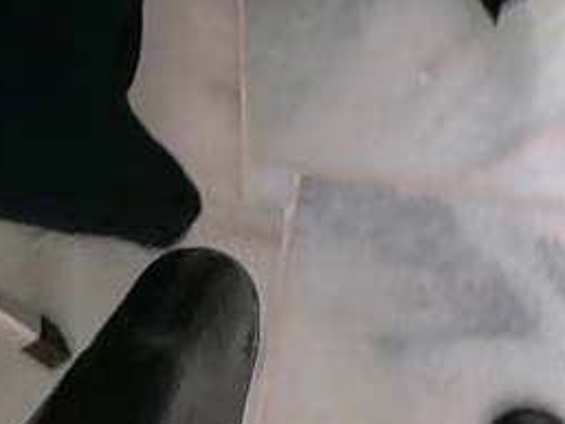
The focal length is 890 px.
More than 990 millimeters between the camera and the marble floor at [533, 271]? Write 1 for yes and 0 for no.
0
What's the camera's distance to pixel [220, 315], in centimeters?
Close to 8.9 centimeters.
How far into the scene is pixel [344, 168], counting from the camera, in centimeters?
The depth is 65.6 centimeters.
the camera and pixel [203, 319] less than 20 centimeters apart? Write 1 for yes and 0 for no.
1
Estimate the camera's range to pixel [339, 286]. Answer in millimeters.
Roughly 647 millimeters from the viewpoint.
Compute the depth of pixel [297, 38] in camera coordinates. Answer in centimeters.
Around 67.7 centimeters.
